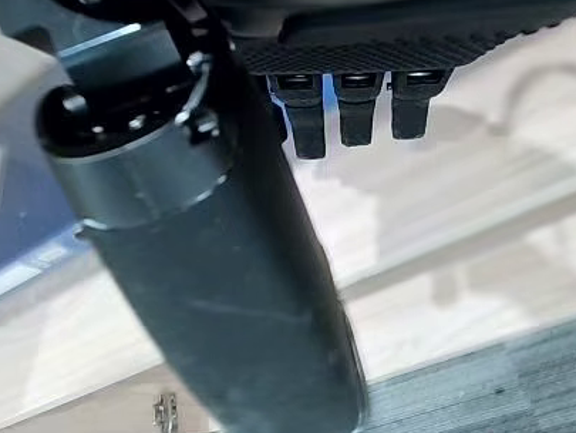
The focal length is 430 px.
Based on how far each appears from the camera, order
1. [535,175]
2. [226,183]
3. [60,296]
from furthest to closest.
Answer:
[60,296], [535,175], [226,183]

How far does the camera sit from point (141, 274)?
2.25 inches

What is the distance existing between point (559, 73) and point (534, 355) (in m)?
0.474

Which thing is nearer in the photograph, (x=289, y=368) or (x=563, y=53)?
(x=289, y=368)

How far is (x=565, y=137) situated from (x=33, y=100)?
452 mm

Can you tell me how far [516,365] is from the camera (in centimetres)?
58.2

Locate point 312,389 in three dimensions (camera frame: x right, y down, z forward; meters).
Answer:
(0.004, 0.027, 0.069)

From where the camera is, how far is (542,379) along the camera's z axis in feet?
1.835

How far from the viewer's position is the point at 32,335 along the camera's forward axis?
38.5 cm

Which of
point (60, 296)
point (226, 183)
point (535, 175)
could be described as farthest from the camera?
point (60, 296)

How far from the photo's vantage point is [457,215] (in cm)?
22.7

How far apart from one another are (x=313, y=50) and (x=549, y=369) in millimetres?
634

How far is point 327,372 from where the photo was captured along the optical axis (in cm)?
6.9

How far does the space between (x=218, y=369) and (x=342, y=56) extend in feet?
0.175

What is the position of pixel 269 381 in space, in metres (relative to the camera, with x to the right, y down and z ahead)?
(-0.003, 0.024, 0.067)

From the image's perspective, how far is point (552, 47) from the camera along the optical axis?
22.4 centimetres

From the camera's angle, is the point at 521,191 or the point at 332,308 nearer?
the point at 332,308

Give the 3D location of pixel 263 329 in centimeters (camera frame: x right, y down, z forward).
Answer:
(-0.3, 1.6, 6.2)

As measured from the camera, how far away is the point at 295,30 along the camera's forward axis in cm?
5.9

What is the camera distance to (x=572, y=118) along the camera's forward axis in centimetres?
21.0

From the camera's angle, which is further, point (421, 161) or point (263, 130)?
point (421, 161)

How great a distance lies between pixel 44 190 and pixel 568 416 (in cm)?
63.5

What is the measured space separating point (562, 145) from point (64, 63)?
22.9cm
